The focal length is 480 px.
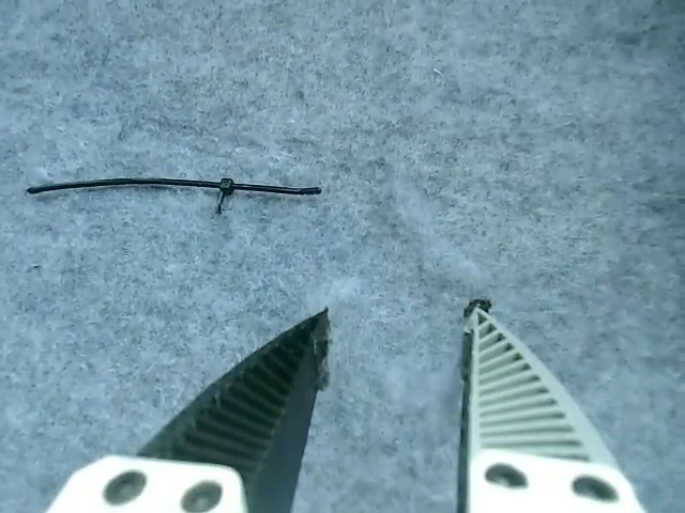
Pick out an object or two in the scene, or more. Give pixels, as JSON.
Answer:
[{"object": "black cable tie", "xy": [226, 186]}]

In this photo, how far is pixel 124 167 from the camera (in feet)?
0.60

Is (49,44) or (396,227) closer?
(396,227)

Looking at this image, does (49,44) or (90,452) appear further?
(49,44)

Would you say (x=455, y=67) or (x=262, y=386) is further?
(x=455, y=67)

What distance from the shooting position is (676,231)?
16.3cm

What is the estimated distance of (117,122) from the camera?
185mm

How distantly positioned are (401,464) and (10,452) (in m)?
0.14

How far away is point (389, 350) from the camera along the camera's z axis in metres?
0.16

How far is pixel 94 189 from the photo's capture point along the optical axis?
7.13 inches

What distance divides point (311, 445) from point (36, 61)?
0.595 ft

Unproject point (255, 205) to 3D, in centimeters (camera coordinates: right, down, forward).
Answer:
(-3.2, -1.8, 17.5)

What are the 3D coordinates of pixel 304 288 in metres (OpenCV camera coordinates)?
(-0.013, 0.011, 0.169)

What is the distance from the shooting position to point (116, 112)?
7.30 inches

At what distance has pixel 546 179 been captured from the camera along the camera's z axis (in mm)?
169

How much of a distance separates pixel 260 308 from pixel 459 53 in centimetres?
11.8

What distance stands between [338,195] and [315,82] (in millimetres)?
44

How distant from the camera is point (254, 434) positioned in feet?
0.30
